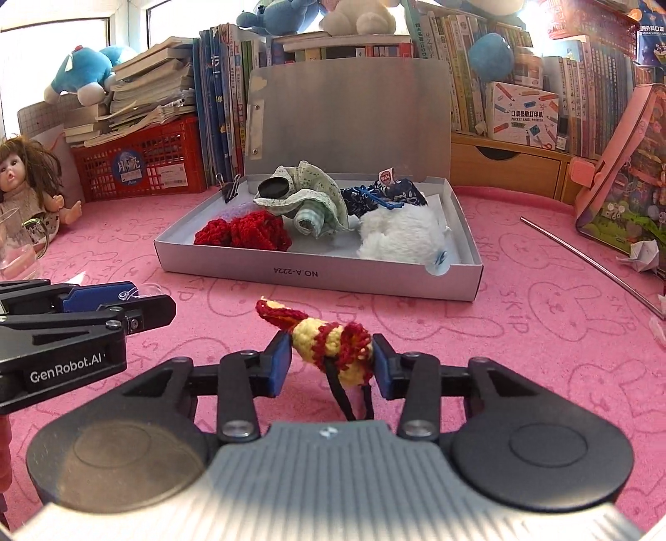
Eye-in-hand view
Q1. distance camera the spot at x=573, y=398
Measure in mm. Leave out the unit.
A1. 142

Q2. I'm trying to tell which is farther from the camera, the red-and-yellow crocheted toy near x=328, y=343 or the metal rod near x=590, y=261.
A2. metal rod

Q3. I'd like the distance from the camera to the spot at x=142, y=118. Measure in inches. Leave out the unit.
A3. 16.9

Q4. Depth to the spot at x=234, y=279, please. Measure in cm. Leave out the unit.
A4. 26.8

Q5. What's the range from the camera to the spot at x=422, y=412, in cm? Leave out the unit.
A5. 6.3

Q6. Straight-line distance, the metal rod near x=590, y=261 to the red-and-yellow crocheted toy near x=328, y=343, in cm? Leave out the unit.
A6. 33.5

